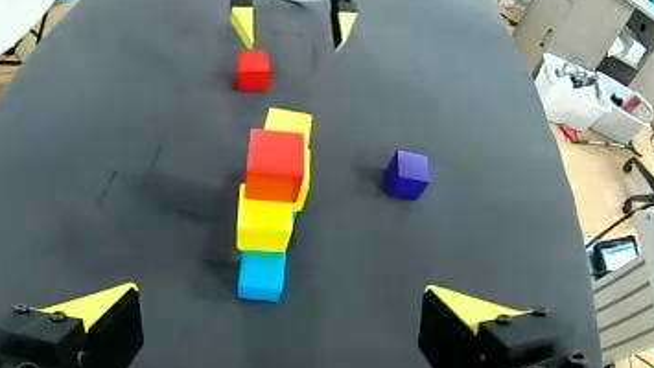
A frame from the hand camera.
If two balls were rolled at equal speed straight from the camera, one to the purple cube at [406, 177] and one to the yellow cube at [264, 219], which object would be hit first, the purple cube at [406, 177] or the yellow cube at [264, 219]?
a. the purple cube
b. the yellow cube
b. the yellow cube
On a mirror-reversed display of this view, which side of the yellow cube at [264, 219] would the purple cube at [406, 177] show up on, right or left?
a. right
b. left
b. left
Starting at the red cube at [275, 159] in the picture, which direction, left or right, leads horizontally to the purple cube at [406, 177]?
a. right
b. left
a. right
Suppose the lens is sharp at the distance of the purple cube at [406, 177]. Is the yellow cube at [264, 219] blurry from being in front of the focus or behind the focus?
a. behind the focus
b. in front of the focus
b. in front of the focus
